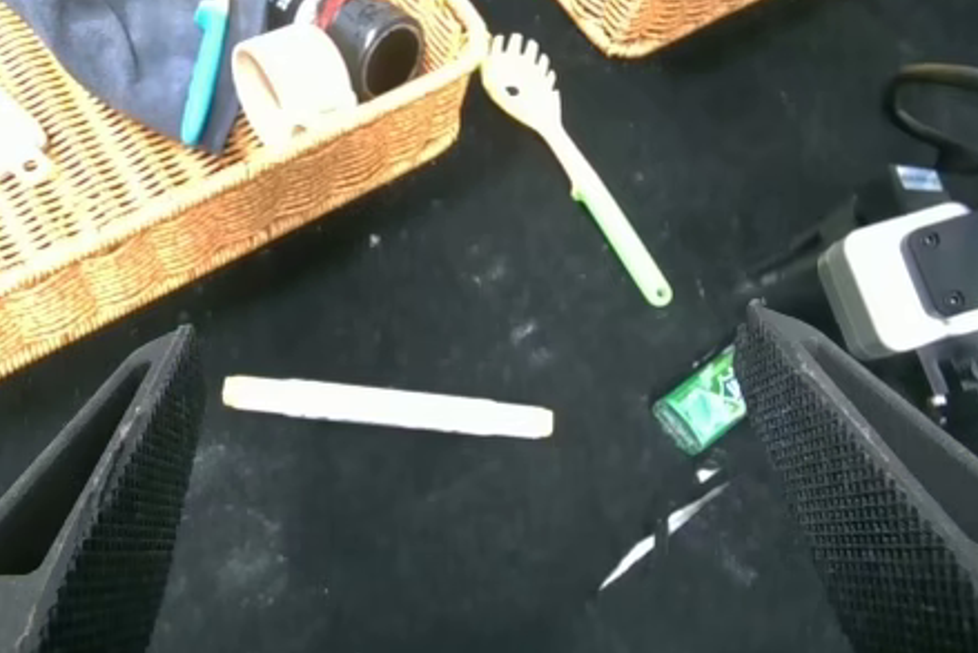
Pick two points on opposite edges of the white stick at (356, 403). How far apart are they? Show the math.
Real span: about 15.3 cm
Endpoints: (223, 390), (551, 424)
Apparent span = sqrt((551 - 223)^2 + (424 - 390)^2) = 330 px
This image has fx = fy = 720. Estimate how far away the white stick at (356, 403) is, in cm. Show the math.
Depth = focal length * real span / apparent span = 720 * 15.3 / 330 = 33.4 cm
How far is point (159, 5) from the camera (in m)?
0.360
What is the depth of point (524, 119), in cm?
40.4
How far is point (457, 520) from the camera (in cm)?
32.9
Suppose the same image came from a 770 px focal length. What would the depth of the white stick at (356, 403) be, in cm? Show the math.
Depth = focal length * real span / apparent span = 770 * 15.3 / 330 = 35.7 cm
